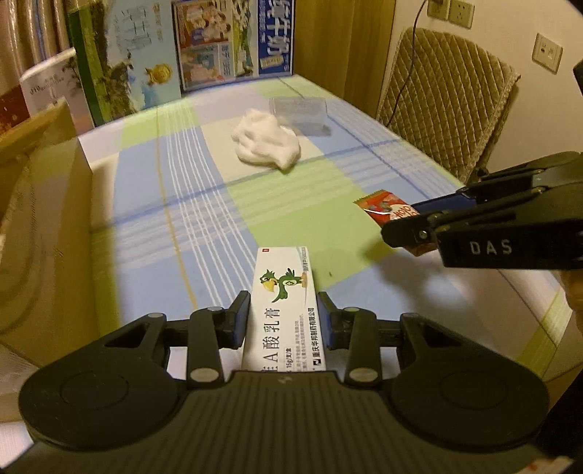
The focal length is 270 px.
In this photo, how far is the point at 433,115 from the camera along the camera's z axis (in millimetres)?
701

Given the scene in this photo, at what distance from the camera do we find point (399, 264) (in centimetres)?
24.6

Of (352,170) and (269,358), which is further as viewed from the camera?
(352,170)

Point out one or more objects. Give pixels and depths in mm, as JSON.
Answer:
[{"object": "ointment box", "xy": [284, 303], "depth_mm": 145}, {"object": "desk", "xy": [190, 204], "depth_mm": 297}]

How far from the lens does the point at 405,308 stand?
0.215 m

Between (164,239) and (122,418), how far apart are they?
0.794 feet

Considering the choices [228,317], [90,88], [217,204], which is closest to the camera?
[228,317]

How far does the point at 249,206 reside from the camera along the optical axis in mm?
296

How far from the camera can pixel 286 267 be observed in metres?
0.171

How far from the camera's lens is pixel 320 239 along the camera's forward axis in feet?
0.880

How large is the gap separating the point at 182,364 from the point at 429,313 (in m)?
0.211

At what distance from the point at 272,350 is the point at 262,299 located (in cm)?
3.4

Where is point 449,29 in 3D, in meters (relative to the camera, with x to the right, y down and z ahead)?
(0.510, -0.626, 0.546)

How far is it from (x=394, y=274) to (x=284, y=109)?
270mm

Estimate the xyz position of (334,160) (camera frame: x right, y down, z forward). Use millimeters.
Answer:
(68, -98, 362)

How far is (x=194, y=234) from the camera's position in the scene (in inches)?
10.55

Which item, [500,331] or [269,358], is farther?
[500,331]

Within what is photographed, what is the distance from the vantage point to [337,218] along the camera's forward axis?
288 mm
